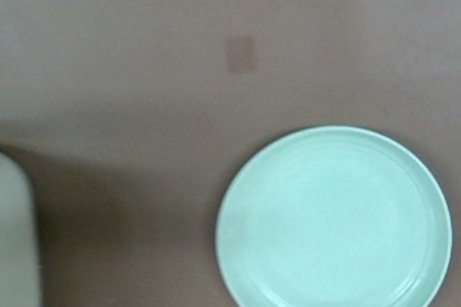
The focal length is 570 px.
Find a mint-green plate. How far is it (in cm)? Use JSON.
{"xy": [336, 225], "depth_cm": 50.1}
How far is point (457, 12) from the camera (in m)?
0.472
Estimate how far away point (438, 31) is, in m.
0.475
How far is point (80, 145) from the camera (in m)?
0.493
